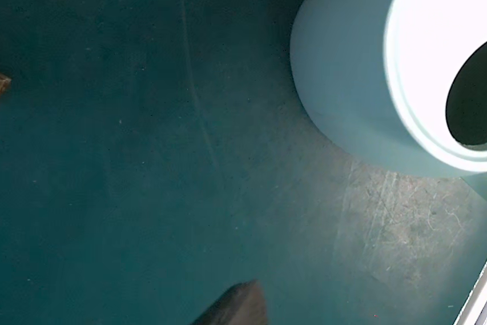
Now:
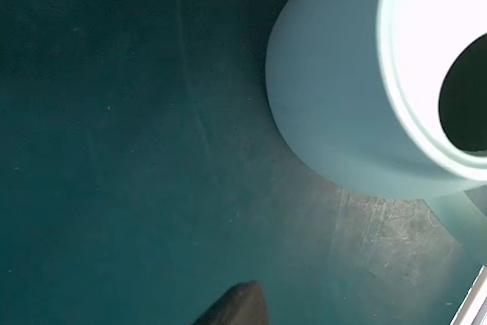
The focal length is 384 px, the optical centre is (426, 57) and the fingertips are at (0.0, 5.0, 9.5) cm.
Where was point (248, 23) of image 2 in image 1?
[252, 35]
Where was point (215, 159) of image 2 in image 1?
[221, 168]
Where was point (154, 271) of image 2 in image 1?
[163, 278]
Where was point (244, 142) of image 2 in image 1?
[247, 152]
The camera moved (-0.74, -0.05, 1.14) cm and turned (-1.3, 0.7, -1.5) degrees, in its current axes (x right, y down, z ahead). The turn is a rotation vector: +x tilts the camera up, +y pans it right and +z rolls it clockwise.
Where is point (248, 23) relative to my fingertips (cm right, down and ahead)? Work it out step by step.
Match in image 1: (252, 35)
Lens distortion: small
Corrected for the turn = (252, 35) rotated by (1.3, -0.7, 1.5) degrees = (247, 21)
Parallax in y = 21 − 23 = -2 px, too small to triangulate
Depth by eye ≈ 26.1 cm
Right of the camera = (x − centre x) × depth / focal length = (248 − 426) × 26.1 / 384 = -12.1 cm
Down from the camera = (y − centre y) × depth / focal length = (23 − 57) × 26.1 / 384 = -2.3 cm
Offset = (right, down, depth) − fingertips = (-12.1, -2.3, 26.1) − (0.0, 5.0, 9.5) = (-12.1, -7.3, 16.6) cm
If I closed now, would that point be between the fingertips? no
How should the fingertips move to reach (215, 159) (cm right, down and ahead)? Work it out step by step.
Match in image 1: (221, 168)
Lens distortion: small
Corrected for the turn = (221, 168) rotated by (1.3, -0.7, 1.5) degrees = (213, 154)
Parallax in y = 154 − 159 = -5 px, too small to triangulate
Depth by eye ≈ 25.8 cm
Right of the camera ≈ -14.1 cm
Down from the camera ≈ 6.3 cm
Offset = (right, down, depth) − fingertips = (-14.1, 6.3, 25.8) − (0.0, 5.0, 9.5) = (-14.1, 1.3, 16.3) cm
If I closed now, would that point be between the fingertips? no
